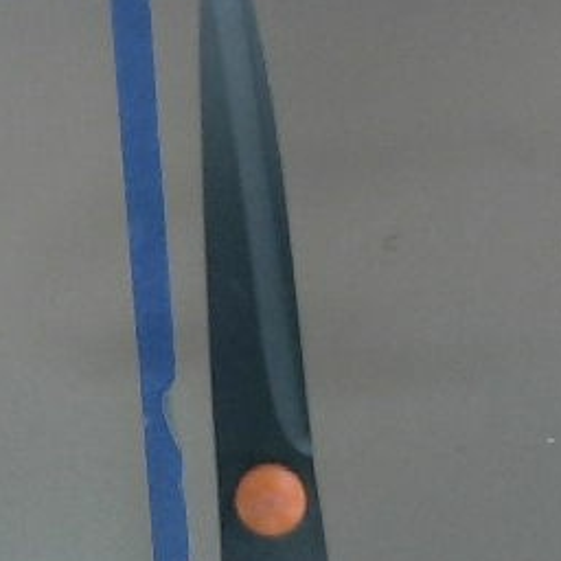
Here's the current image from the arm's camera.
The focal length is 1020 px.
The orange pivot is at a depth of 14.7cm.
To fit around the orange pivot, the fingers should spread 1.0cm.
